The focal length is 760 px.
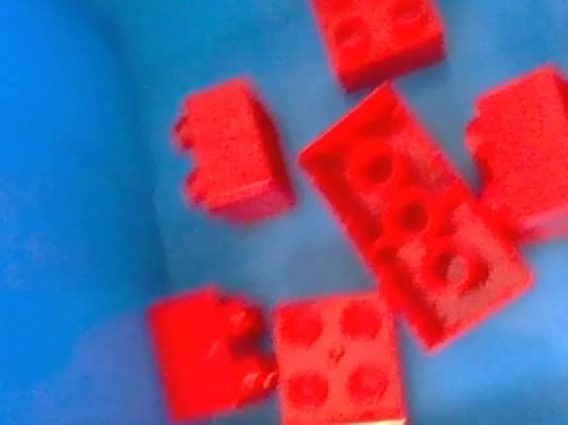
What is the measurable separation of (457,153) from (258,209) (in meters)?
0.059

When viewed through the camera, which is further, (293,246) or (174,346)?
(293,246)

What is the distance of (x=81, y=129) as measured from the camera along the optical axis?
201 mm

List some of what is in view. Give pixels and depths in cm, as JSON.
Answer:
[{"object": "red legos", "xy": [405, 217], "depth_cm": 19.7}]

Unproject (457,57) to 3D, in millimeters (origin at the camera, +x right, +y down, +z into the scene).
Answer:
(50, -45, 225)

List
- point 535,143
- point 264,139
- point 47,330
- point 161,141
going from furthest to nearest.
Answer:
point 161,141 → point 264,139 → point 535,143 → point 47,330

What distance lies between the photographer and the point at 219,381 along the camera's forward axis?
193 mm

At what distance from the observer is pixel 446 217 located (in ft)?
0.638

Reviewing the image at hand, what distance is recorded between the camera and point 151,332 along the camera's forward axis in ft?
0.657

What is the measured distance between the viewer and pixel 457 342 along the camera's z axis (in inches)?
8.22

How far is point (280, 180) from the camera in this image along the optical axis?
21.5cm

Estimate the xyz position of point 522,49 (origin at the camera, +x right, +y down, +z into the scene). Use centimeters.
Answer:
(6.8, -4.6, 22.1)

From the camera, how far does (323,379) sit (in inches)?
7.61

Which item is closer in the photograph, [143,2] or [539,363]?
[539,363]

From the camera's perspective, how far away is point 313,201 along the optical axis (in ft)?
0.743

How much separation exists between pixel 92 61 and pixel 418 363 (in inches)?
5.00

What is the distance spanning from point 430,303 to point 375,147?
1.68 inches

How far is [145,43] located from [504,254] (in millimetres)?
134
